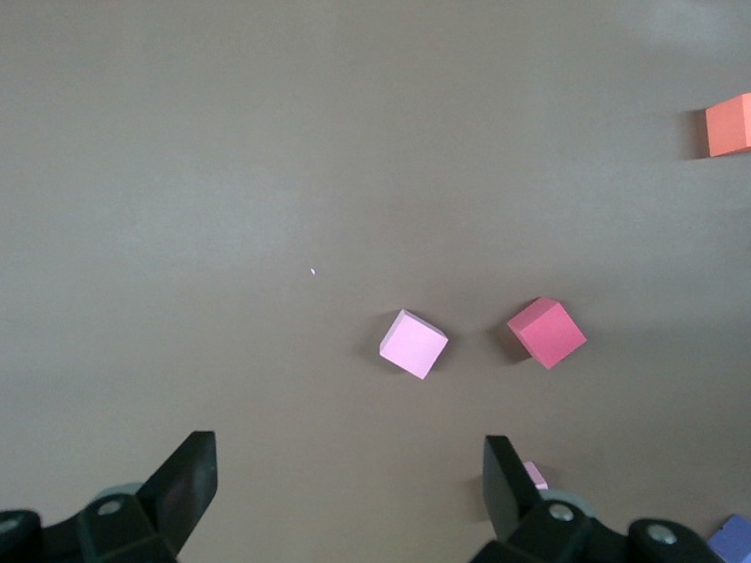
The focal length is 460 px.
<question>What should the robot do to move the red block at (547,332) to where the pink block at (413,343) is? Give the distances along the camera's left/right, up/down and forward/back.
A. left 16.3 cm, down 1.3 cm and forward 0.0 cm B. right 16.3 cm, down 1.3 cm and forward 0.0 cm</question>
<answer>A.</answer>
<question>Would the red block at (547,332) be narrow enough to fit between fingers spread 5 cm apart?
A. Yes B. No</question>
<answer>B.</answer>
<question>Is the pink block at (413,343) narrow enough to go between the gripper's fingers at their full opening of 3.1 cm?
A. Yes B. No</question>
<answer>B.</answer>
